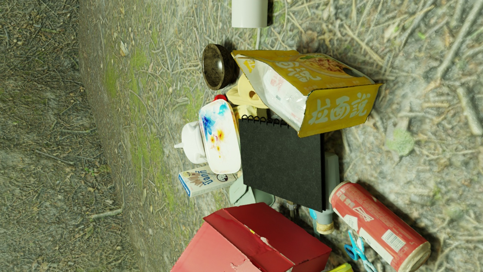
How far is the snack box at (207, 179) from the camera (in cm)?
101.4
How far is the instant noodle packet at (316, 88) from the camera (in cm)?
60.2
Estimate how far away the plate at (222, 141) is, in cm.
89.6
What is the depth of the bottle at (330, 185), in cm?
69.1
